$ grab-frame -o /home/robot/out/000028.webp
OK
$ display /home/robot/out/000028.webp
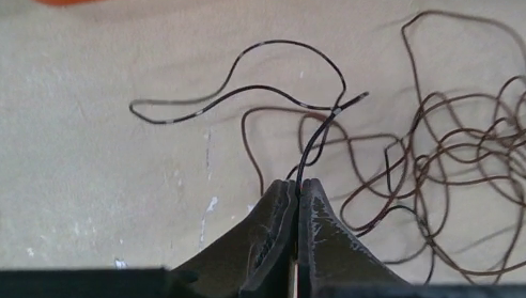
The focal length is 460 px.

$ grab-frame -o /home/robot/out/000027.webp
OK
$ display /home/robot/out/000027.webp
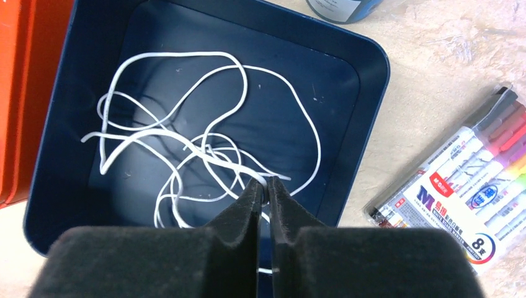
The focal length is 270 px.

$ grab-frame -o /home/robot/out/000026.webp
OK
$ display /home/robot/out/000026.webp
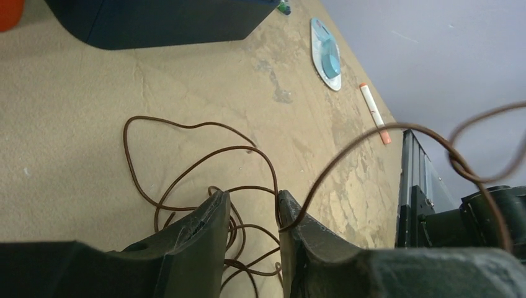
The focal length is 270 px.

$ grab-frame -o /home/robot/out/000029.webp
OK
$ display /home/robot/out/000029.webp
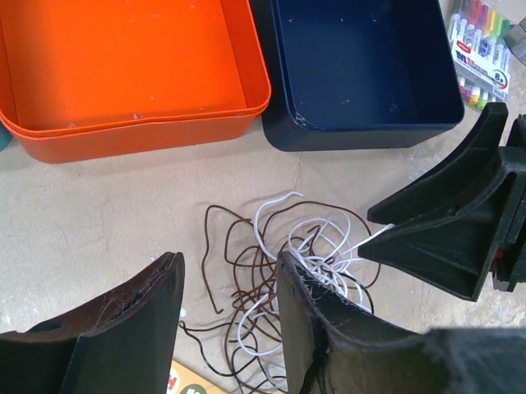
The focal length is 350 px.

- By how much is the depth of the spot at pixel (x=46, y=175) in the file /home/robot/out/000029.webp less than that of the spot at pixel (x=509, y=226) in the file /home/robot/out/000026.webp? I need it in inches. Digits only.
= 2.3
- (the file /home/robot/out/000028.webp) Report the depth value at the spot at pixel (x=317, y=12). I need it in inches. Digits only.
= 10.4
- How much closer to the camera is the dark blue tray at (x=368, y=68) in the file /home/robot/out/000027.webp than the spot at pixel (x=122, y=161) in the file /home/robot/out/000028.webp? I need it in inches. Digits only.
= 2.9
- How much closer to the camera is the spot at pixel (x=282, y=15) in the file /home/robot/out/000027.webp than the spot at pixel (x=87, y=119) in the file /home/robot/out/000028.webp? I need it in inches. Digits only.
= 3.8
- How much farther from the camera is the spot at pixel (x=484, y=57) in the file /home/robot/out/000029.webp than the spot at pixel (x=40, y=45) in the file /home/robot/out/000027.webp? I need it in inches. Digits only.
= 10.8
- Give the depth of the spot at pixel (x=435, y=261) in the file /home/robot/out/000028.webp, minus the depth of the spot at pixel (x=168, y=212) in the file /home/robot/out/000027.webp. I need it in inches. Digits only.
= 1.7
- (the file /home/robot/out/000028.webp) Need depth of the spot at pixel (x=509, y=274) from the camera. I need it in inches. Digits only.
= 10.4
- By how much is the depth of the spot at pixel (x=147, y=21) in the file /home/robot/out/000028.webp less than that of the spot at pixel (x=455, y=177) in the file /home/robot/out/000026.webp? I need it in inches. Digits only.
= 15.3
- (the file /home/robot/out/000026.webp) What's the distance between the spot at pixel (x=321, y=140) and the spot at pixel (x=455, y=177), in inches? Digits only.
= 20.5
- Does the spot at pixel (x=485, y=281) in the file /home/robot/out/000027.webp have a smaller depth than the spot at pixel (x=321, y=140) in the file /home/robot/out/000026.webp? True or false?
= True.
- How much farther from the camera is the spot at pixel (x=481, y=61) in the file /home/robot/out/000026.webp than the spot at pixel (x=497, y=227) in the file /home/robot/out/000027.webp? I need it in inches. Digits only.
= 11.9
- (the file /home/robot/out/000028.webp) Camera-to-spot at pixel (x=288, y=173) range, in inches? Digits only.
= 10.2
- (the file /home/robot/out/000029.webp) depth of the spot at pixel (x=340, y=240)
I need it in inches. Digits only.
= 13.1
